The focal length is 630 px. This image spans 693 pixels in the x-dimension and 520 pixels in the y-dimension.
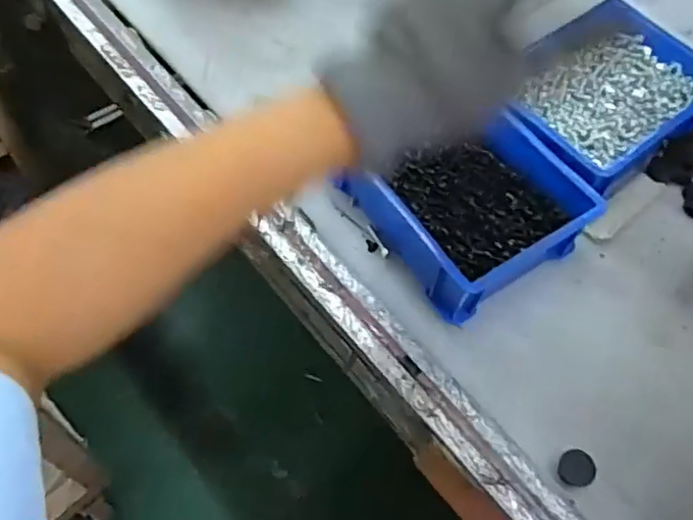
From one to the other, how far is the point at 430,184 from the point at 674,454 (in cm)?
27.6

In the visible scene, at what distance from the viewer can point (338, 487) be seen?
1.167 meters

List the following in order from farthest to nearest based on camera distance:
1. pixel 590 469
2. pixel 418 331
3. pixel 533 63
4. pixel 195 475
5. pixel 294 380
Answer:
pixel 294 380 → pixel 195 475 → pixel 418 331 → pixel 590 469 → pixel 533 63

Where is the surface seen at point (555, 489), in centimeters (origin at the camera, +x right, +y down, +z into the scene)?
(14.6, 16.0, 43.6)

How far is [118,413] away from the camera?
3.581 ft

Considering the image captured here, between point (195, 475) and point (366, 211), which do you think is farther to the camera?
point (195, 475)

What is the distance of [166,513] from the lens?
107.8 centimetres

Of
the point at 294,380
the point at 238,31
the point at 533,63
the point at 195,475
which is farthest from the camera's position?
the point at 294,380

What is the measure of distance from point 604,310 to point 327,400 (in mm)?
817

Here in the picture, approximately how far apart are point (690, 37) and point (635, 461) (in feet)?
1.587

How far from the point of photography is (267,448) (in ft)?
3.880

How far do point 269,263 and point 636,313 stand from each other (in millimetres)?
308

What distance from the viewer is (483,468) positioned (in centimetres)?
44.1

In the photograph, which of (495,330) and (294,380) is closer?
(495,330)

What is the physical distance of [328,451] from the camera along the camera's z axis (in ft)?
3.942

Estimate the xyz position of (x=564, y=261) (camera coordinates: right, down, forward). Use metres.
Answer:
(0.184, 0.001, 0.529)

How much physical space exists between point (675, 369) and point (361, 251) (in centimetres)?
26.1

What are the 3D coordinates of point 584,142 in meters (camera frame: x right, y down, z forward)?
(0.203, -0.100, 0.533)

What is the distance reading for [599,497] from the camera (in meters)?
0.437

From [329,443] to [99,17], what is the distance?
853 millimetres

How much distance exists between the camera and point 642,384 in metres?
0.476

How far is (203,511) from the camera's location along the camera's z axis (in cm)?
109.8
